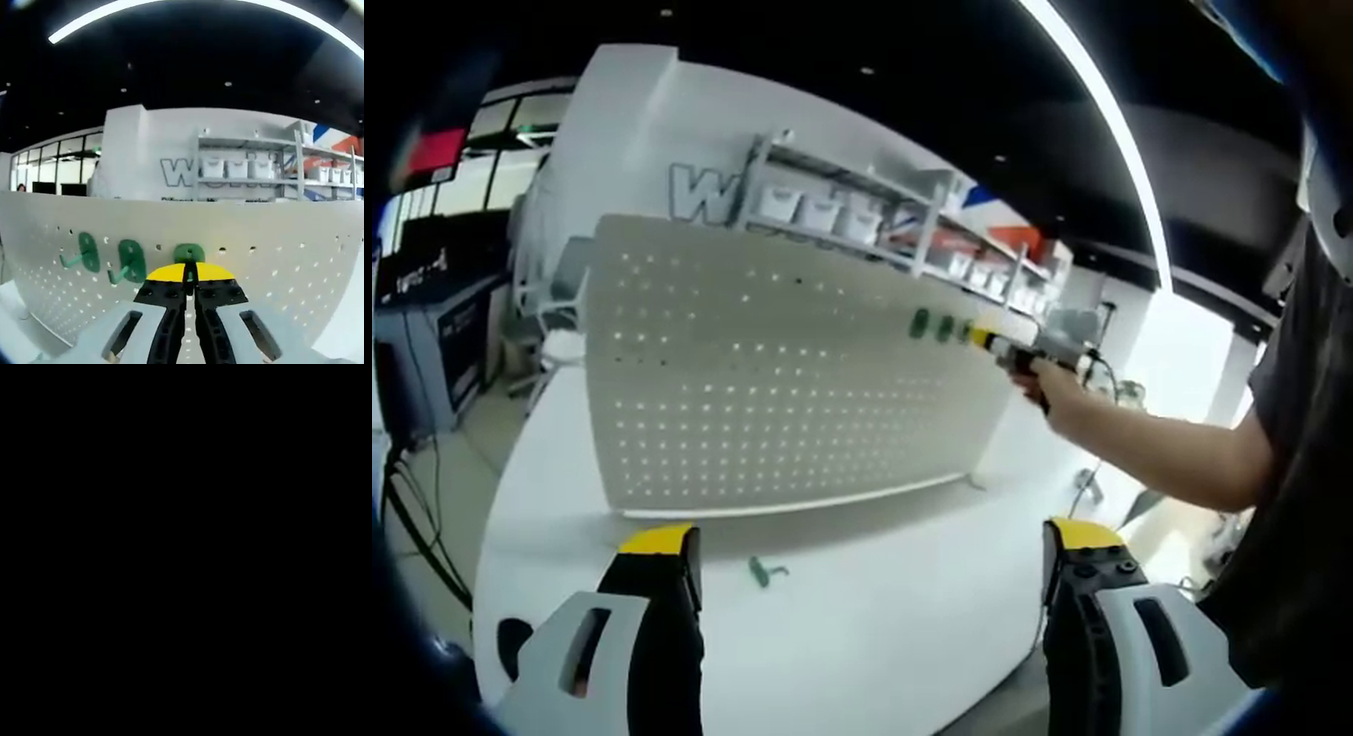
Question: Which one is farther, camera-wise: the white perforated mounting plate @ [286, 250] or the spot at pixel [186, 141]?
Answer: The spot at pixel [186, 141].

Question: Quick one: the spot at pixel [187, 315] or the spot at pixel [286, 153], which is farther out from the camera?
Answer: The spot at pixel [286, 153].

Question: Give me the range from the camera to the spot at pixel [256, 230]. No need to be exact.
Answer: About 11 cm.

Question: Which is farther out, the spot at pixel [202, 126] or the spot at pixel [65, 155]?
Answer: The spot at pixel [65, 155].

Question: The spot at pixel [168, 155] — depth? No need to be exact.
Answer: About 268 cm.

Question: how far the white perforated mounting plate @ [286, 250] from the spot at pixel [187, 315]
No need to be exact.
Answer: About 11 cm.

